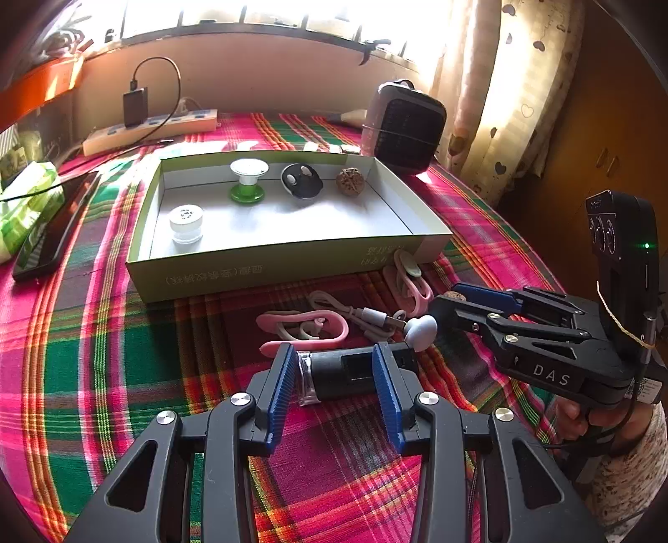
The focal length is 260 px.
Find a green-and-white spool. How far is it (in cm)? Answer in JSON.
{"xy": [249, 182], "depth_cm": 20.7}
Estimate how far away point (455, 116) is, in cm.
42.9
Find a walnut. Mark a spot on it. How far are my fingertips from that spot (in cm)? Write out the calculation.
Where the fingertips would meet: at (333, 350), depth ~ 13.1 cm
Walnut: at (350, 181), depth ~ 25.0 cm
Forward = object depth - fingertip depth = 25.0 - 13.1 = 11.9 cm
Right of the fingertips ~ 1.7 cm
Down from the fingertips ~ -14.0 cm
Straight-line distance = sqrt(forward**2 + right**2 + down**2) = sqrt(11.9**2 + 1.7**2 + (-14.0)**2) = 18.5 cm
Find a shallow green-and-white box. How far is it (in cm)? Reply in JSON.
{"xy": [267, 263], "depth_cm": 14.7}
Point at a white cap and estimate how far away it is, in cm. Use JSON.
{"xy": [186, 226], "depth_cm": 15.7}
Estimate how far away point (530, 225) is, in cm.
79.5
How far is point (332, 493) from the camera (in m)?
0.094
